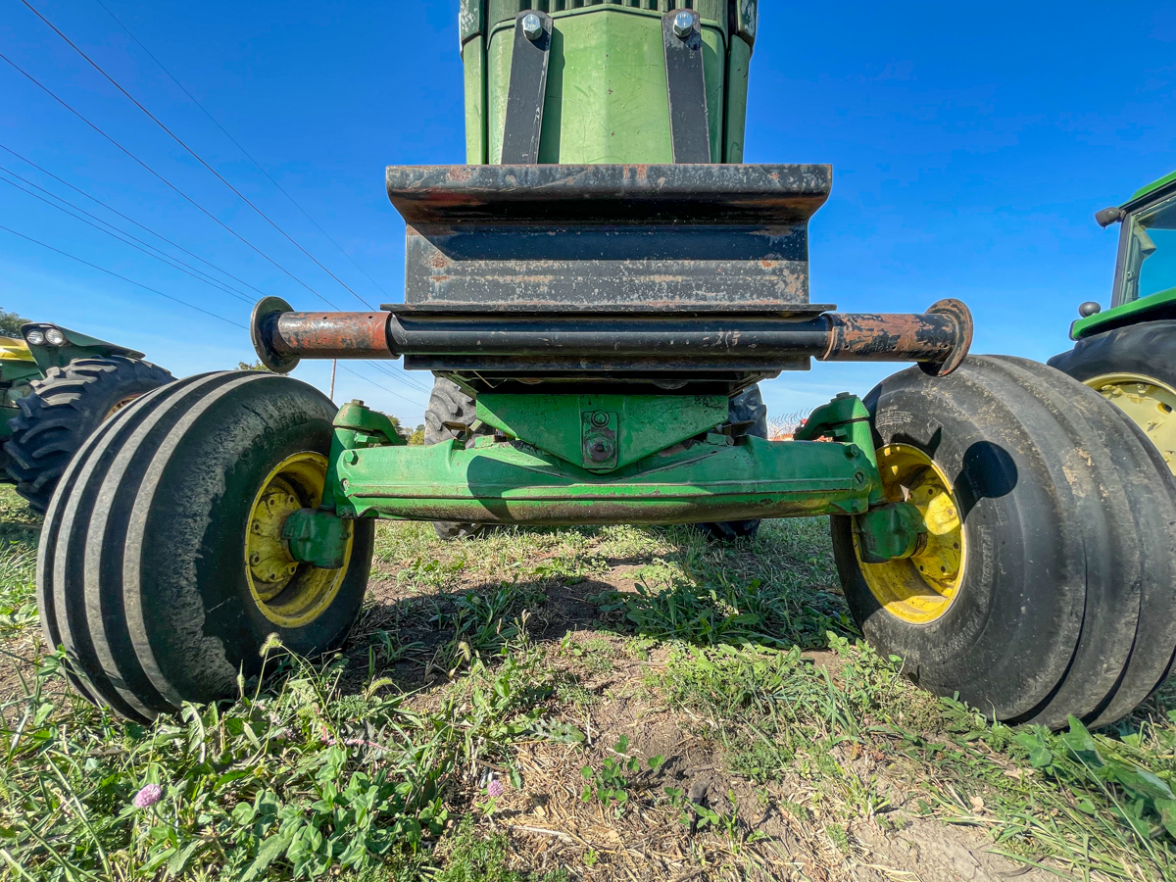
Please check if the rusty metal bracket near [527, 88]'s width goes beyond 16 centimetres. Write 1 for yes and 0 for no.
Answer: 0
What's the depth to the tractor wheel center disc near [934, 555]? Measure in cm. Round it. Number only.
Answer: 158
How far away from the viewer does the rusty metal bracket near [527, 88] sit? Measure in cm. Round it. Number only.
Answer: 152
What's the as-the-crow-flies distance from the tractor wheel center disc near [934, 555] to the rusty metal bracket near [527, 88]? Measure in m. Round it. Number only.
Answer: 1.58
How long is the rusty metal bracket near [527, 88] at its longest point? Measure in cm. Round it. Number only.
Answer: 39
